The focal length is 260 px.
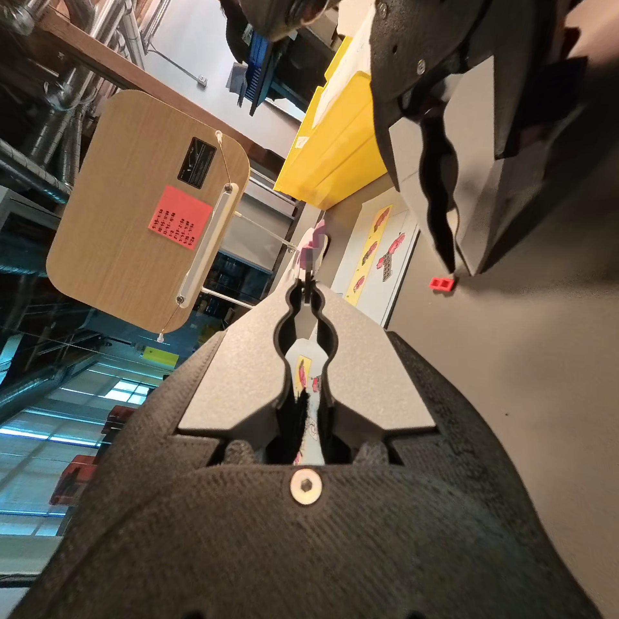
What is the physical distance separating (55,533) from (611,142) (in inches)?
189.45

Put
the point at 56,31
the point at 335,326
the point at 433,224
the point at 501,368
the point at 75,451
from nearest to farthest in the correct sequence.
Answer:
the point at 335,326 < the point at 501,368 < the point at 433,224 < the point at 56,31 < the point at 75,451

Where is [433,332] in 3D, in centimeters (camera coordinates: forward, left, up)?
(17.4, -8.3, -1.5)

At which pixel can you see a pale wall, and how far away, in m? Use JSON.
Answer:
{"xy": [201, 43], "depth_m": 4.107}

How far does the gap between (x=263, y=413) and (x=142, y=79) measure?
333.0 cm

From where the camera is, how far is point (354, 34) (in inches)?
13.45

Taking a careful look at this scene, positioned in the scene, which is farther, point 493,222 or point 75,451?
point 75,451

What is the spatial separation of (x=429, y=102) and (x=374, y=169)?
180mm

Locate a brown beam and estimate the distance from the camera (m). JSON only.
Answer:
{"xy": [110, 63], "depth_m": 2.179}

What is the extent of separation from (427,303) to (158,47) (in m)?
5.919

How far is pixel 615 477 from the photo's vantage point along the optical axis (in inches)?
3.44

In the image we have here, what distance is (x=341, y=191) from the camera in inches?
15.92

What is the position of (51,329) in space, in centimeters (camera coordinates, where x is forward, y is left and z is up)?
(425.0, 422.9, -31.9)

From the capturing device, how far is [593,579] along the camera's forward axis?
0.274 ft

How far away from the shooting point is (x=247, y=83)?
1.985 meters

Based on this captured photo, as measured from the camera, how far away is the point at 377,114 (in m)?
0.171

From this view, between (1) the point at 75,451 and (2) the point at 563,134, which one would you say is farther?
(1) the point at 75,451

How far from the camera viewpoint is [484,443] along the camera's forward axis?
6.1 centimetres

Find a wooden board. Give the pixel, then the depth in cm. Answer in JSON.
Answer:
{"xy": [134, 214], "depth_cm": 41.6}

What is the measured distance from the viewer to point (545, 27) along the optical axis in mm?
97
